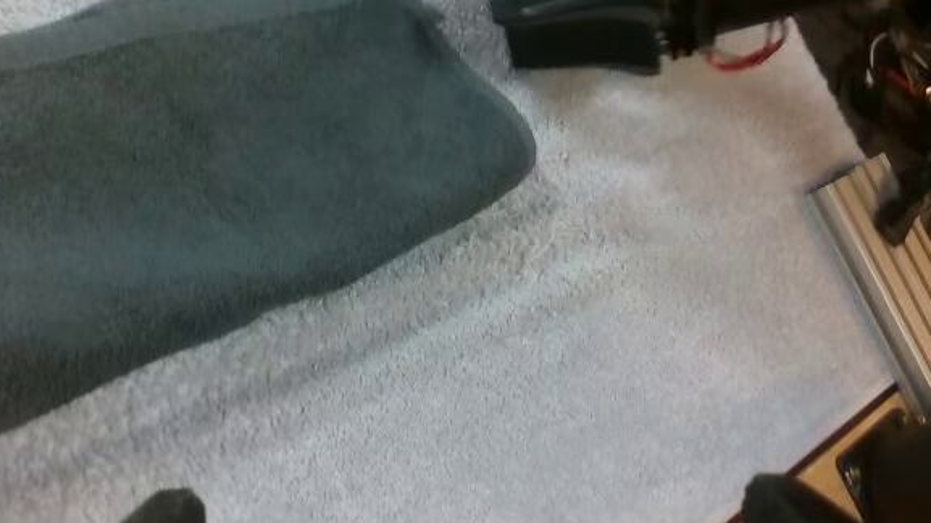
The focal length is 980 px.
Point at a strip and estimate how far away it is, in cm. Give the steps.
Location: (171, 189)
Edge pixels: (90, 7), (229, 330)
Size in pixels = sqrt((229 - 90)^2 + (330 - 7)^2) = 352 px
True size: about 13.7 cm
Depth = focal length * true size / size in pixels = 980 * 13.7 / 352 = 38.1 cm
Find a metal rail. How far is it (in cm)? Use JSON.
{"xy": [873, 254], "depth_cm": 59.5}
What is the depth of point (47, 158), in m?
0.36
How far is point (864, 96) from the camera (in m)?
1.19
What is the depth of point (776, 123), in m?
0.61
